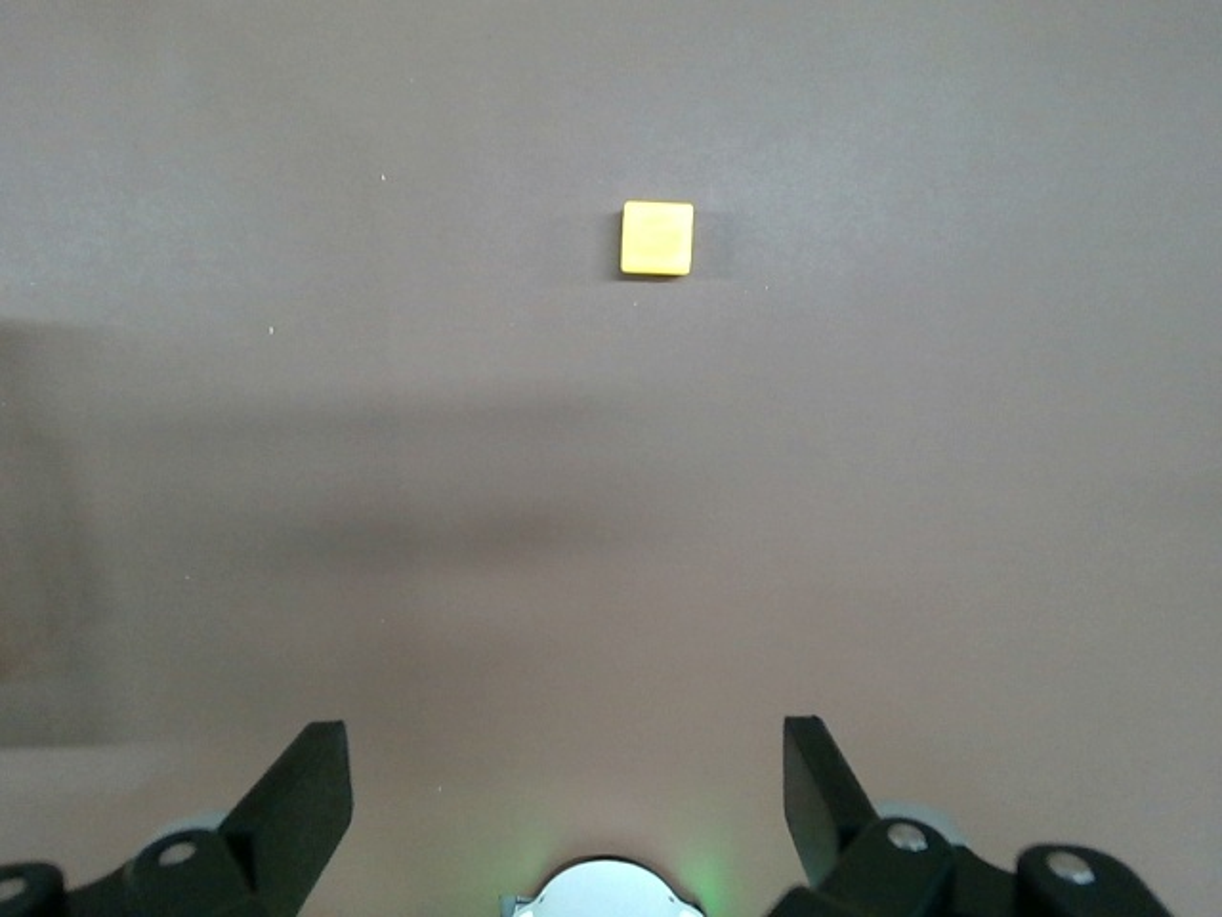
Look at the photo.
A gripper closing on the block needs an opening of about 51 mm.
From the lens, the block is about 544 mm away.
